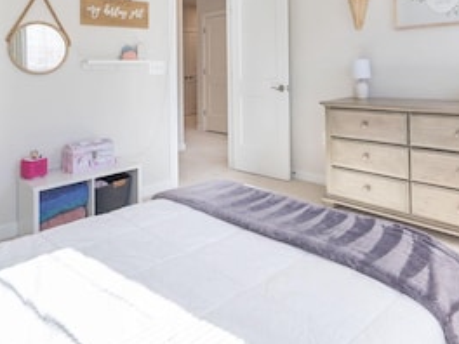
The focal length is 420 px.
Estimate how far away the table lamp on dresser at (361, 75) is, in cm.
355.9
